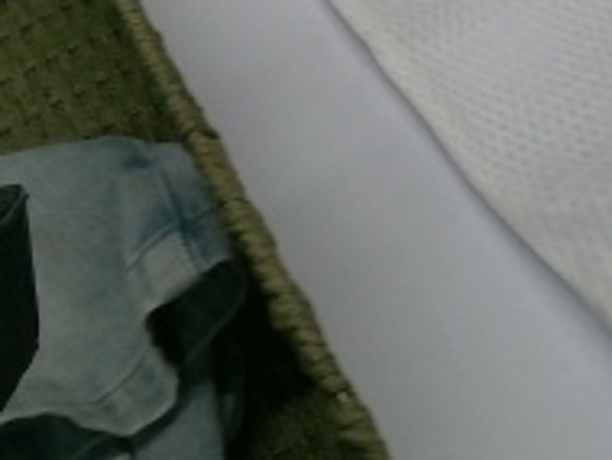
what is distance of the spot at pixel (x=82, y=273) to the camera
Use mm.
About 235 mm.
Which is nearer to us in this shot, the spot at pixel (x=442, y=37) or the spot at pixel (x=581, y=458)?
The spot at pixel (x=581, y=458).
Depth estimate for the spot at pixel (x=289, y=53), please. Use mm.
About 335 mm.
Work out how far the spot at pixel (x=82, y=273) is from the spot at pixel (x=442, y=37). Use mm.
About 197 mm.
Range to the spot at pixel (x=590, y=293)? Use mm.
About 273 mm.
